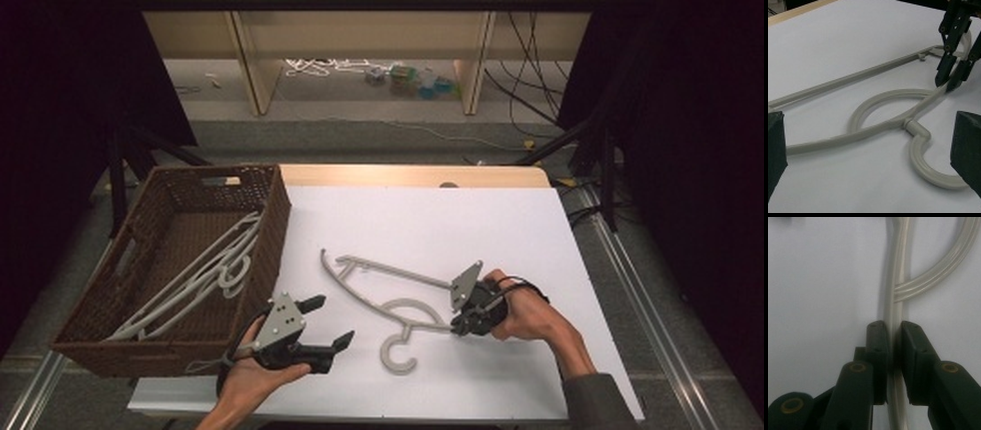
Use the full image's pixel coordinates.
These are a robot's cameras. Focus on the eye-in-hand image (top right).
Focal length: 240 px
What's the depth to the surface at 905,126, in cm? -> 25.7 cm.
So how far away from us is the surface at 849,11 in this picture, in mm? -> 518 mm.
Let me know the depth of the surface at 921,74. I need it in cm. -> 33.9 cm.
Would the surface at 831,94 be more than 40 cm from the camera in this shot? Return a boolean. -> False
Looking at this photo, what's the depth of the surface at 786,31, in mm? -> 434 mm.
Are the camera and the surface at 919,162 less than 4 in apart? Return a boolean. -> False
